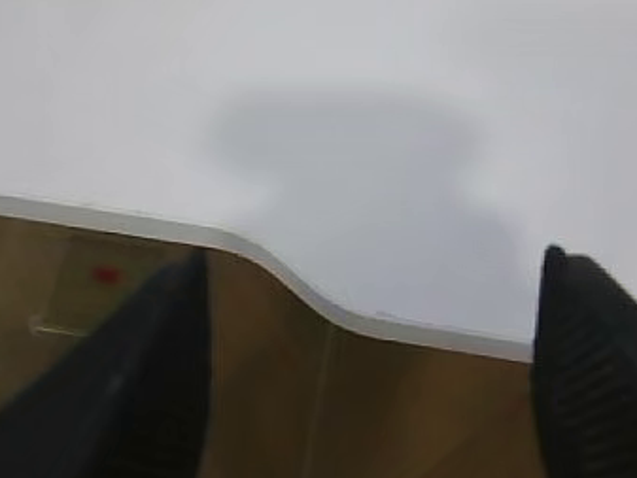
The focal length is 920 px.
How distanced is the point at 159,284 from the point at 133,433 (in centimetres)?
2.3

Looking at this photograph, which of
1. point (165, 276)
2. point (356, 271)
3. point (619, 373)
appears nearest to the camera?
point (619, 373)

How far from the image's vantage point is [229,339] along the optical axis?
1.17 m

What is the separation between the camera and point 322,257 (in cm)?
34.1

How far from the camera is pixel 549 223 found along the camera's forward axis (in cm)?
34.8

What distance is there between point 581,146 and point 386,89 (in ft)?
0.27

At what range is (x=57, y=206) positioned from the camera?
350 millimetres

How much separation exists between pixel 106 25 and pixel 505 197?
0.18 m

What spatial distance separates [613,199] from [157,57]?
19.1cm

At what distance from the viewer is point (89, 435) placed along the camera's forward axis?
8.2 cm

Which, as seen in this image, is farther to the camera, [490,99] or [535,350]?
[490,99]

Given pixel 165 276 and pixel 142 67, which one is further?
pixel 142 67

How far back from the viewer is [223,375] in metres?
1.16

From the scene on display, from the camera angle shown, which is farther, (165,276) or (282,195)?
(282,195)

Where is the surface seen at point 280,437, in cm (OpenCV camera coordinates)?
(-4.3, 22.9, 113.1)

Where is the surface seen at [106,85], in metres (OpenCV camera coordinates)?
(-0.084, -0.061, 0.371)

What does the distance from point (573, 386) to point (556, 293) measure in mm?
11

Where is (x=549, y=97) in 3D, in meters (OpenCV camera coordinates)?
(0.095, -0.058, 0.374)

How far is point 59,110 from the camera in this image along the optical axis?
0.37 m

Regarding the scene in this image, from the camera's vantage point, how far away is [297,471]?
1.12 m

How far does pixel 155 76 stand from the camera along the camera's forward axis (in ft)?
1.23

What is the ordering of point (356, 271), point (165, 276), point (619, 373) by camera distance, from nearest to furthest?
point (619, 373) → point (165, 276) → point (356, 271)

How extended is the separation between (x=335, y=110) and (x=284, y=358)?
2.700 ft
